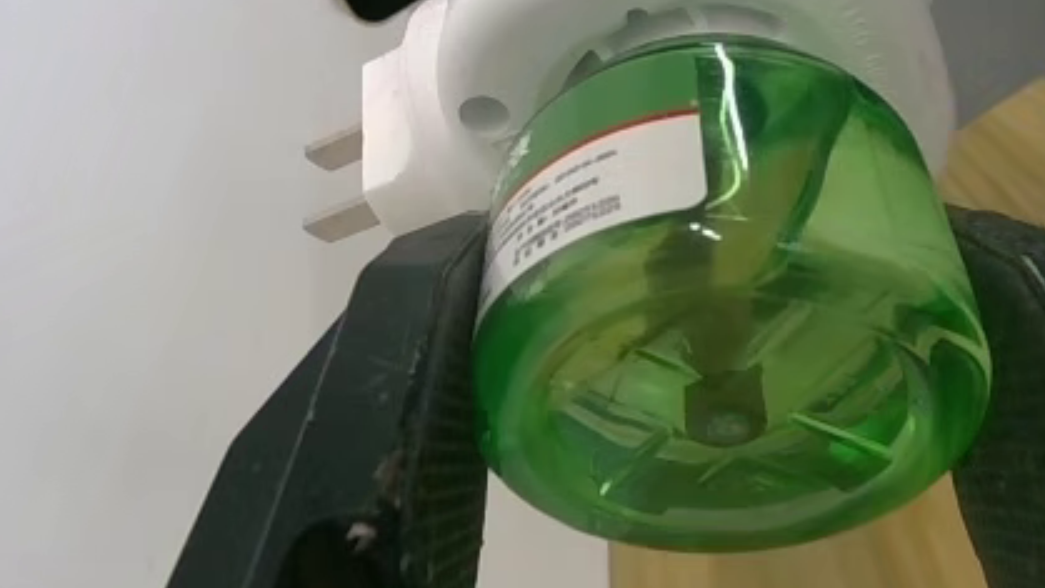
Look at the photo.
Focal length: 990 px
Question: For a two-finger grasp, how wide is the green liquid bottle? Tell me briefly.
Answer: The estimated width of the green liquid bottle is 3.7 cm.

